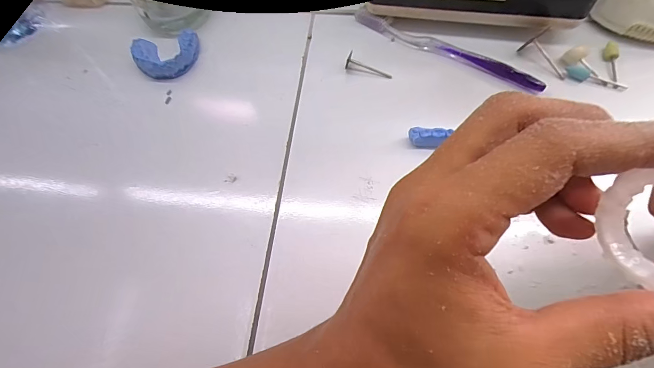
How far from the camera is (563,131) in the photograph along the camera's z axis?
10.4cm

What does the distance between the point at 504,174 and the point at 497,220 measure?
0.01 m

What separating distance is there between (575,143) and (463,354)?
7.6cm

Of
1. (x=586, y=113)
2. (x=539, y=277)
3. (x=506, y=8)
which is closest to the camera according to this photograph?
(x=586, y=113)

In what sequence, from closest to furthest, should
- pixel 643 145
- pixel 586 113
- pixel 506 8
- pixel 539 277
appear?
pixel 643 145 → pixel 586 113 → pixel 539 277 → pixel 506 8

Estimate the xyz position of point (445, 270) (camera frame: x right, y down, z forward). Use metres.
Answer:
(0.039, 0.029, 0.110)

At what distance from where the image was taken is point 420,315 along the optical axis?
0.11m

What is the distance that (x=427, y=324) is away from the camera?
113 mm

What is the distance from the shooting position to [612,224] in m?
0.13

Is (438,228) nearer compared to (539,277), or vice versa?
(438,228)

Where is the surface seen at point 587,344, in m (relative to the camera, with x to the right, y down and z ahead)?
(0.085, 0.052, 0.109)

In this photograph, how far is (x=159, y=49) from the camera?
34.3 cm

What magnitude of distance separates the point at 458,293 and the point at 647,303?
0.06 metres

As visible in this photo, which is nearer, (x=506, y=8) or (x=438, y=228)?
(x=438, y=228)

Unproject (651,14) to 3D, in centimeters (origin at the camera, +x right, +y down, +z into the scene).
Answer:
(27.9, -14.5, 28.7)

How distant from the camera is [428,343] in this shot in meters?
0.11

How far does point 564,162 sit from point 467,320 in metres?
0.06

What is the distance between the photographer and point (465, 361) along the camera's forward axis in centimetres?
11.0

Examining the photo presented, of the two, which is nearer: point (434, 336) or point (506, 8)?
point (434, 336)

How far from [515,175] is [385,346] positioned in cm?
7.5

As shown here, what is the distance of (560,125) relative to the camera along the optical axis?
4.14 inches

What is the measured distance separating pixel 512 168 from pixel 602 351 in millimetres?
66

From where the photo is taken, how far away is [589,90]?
29.5 cm
